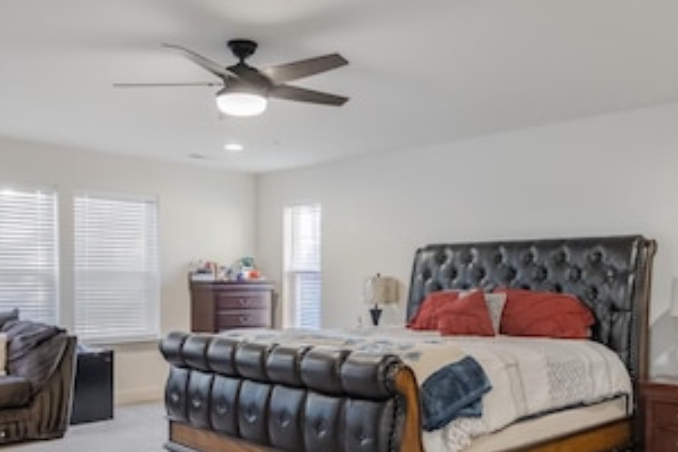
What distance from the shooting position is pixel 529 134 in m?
5.89

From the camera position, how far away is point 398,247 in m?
6.83

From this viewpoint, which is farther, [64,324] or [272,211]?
[272,211]

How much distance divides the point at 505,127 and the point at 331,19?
110 inches

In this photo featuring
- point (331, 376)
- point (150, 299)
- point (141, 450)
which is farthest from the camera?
point (150, 299)

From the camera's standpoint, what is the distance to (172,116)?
5490mm

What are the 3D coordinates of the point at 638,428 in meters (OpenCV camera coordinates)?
(2.09, 1.42, 4.73)

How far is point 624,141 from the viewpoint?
17.4 feet

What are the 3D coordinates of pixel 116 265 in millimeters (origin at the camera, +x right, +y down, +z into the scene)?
(-2300, 427, 7231)

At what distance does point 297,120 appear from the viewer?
564 cm

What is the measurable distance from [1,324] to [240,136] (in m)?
2.64

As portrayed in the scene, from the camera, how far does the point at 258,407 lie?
3.88 meters

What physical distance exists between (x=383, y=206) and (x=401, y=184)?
1.03ft

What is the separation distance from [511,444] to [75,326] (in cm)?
481

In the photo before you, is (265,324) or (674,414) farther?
(265,324)

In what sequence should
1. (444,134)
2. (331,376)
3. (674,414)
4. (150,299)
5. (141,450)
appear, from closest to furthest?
1. (331,376)
2. (674,414)
3. (141,450)
4. (444,134)
5. (150,299)

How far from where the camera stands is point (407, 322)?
6175 mm

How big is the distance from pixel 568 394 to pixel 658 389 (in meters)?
0.73

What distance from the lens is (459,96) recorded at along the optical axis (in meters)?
4.91

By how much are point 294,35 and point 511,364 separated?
212 cm

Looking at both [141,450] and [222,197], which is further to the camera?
[222,197]

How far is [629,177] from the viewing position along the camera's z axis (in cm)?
526

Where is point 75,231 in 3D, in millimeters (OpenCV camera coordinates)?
(-2595, 75, 6932)
